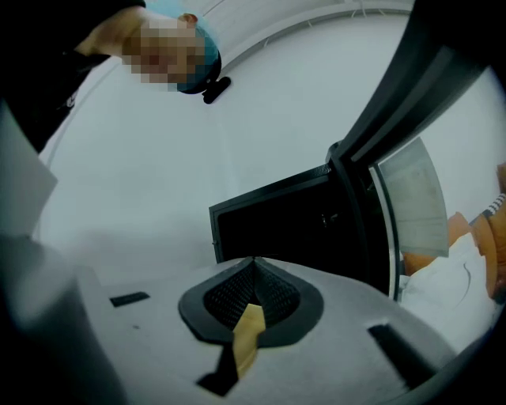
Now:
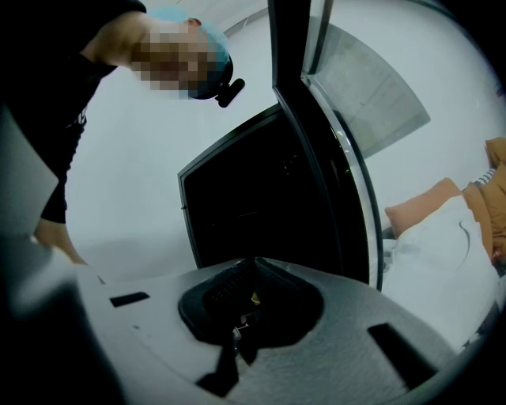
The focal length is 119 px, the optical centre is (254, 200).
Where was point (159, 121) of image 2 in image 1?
[183, 138]
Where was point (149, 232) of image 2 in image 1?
[168, 252]
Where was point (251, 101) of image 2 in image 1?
[277, 129]
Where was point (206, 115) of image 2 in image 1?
[231, 137]
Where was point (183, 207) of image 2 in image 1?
[215, 243]
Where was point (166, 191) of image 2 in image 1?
[187, 211]
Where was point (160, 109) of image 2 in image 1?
[185, 125]
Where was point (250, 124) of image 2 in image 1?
[297, 180]
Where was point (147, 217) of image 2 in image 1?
[168, 237]
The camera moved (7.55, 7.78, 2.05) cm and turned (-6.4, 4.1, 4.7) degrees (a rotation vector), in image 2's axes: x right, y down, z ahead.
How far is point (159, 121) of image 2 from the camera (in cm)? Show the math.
Same point in image 1: (183, 138)
Lens distortion: too large to triangulate
Estimated depth ≈ 60.4 cm
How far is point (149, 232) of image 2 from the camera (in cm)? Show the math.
Same point in image 1: (168, 252)
Lens distortion: too large to triangulate
Estimated depth ≈ 45.0 cm
